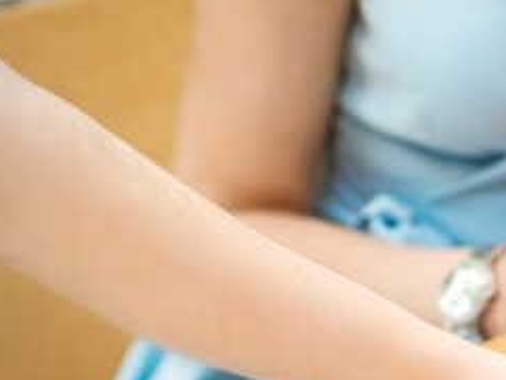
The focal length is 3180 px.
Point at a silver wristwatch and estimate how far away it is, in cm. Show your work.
Pixel: (469, 292)
Endpoints: (454, 332), (490, 246)
Span in the image = sqrt((490 - 454)**2 + (332 - 246)**2) = 93 px
True span ~ 5.4 cm
Distance from the camera = focal length * true span / span in the image = 3180 * 5.4 / 93 = 184.6 cm
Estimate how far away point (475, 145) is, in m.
1.996
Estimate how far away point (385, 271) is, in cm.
188.6
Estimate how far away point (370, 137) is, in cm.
203.2
